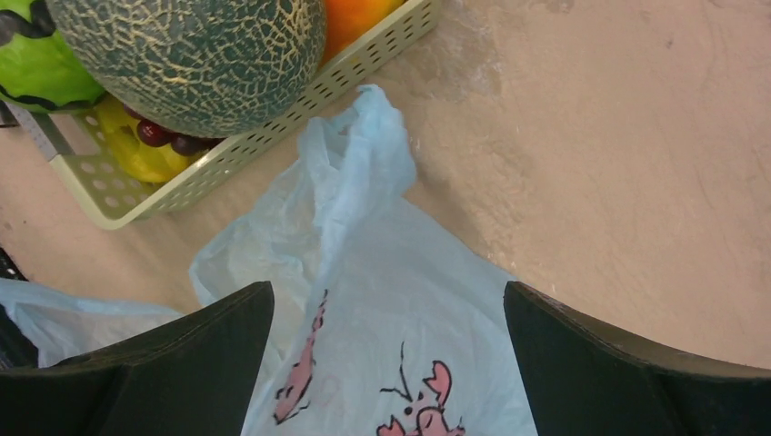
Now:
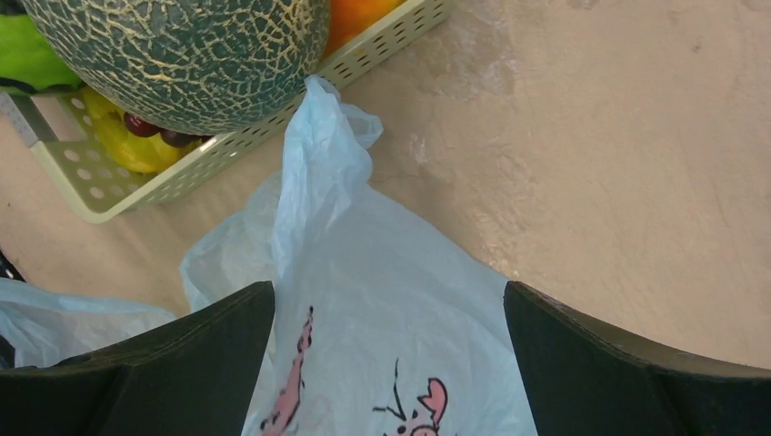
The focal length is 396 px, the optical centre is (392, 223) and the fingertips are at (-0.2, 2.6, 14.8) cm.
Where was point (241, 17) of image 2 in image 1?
[248, 24]
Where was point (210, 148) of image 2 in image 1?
[218, 154]
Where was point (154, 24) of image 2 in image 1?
[172, 32]
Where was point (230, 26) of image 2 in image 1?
[239, 32]
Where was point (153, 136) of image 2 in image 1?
[163, 146]
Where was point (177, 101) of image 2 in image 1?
[192, 101]
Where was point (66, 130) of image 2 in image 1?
[82, 145]
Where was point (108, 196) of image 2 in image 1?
[122, 205]
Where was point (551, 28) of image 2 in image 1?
[532, 32]
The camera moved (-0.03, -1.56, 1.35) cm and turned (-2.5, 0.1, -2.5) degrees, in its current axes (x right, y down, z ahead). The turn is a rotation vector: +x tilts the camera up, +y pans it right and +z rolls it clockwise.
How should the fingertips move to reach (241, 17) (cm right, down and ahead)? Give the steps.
Same point in image 1: (248, 24)
Lens distortion: small
Corrected for the turn = (248, 24) rotated by (2.5, -0.1, 2.5) degrees = (253, -5)
Shift in y = -5 - 17 = -22 px
Pixels from centre = -5 - 223 = -228 px
Depth = (focal length * move down - pixels from centre * move ahead) / shift = (396 * (-1.56) - (-228) * 1.35) / (-22) = (-617.76 - (-307.8)) / (-22) = -309.96 / (-22) = 14.1 cm
Right of the camera = (x - centre x) * depth / focal length = (241 - 392) * 14.1 / 396 = -5.4 cm
Down from the camera = (y - centre y) * depth / focal length = (17 - 223) * 14.1 / 396 = -7.3 cm
Offset = (right, down, depth) - fingertips = (-5.4, -7.3, 14.1) - (-0.2, 2.6, 14.8) = (-5.2, -9.9, -0.7) cm
If I closed now, would that point be between the fingertips? no
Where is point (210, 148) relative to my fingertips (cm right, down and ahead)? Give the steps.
Same point in image 1: (218, 154)
Lens distortion: small
Corrected for the turn = (218, 154) rotated by (2.5, -0.1, 2.5) degrees = (219, 128)
Shift in y = 128 - 148 = -20 px
Pixels from centre = 128 - 223 = -95 px
Depth = (focal length * move down - pixels from centre * move ahead) / shift = (396 * (-1.56) - (-95) * 1.35) / (-20) = (-617.76 - (-128.25)) / (-20) = -489.51 / (-20) = 24.5 cm
Right of the camera ≈ -11.4 cm
Down from the camera ≈ -4.7 cm
Offset = (right, down, depth) - fingertips = (-11.4, -4.7, 24.5) - (-0.2, 2.6, 14.8) = (-11.2, -7.3, 9.7) cm
If I closed now, would that point be between the fingertips? no
